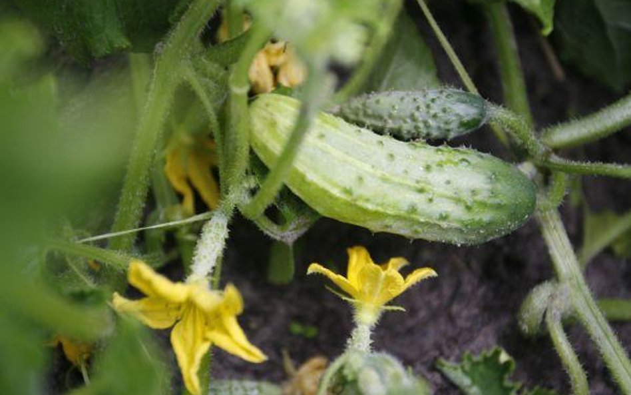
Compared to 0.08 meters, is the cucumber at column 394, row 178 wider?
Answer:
no
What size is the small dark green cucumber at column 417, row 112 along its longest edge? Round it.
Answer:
0.06 meters
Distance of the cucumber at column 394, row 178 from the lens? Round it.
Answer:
0.59 meters
